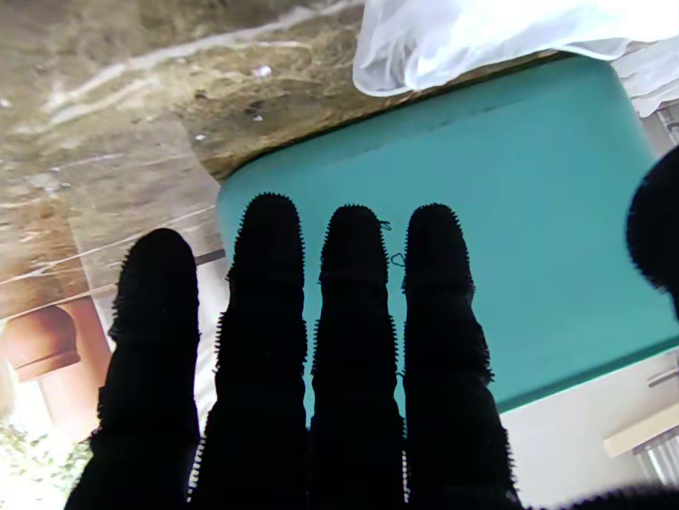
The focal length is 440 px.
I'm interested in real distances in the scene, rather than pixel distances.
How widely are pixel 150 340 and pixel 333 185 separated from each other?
0.418 ft

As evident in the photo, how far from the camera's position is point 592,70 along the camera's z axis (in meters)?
0.22

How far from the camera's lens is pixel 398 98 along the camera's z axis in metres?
0.20

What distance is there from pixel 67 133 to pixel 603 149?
225 millimetres

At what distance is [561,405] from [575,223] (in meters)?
0.51

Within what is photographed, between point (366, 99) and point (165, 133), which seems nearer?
point (165, 133)

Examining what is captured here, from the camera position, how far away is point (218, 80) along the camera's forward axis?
137 mm

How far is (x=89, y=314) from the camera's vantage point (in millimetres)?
527

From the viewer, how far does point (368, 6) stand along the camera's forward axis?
0.396ft

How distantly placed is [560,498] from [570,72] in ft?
1.98

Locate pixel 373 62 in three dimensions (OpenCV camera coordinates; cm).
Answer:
(1.0, -5.6, 12.8)

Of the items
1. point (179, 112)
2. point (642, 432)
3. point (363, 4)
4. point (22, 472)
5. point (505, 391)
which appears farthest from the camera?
point (642, 432)

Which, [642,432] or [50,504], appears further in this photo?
[642,432]

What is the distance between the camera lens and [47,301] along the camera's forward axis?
1.446 feet

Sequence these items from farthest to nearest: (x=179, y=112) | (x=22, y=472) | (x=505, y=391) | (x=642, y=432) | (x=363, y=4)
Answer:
(x=642, y=432) > (x=22, y=472) > (x=505, y=391) > (x=179, y=112) > (x=363, y=4)

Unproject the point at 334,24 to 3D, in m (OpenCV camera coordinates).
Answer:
(-0.001, -0.066, 0.126)

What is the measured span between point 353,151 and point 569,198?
0.10 metres

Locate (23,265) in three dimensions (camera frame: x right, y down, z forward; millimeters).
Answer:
(-190, 7, 270)

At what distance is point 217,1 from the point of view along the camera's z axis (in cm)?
10.2

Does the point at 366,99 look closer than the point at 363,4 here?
No

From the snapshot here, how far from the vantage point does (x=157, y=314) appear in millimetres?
95

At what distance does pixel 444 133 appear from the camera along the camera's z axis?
8.16 inches

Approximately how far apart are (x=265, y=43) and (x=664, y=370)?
2.446 ft
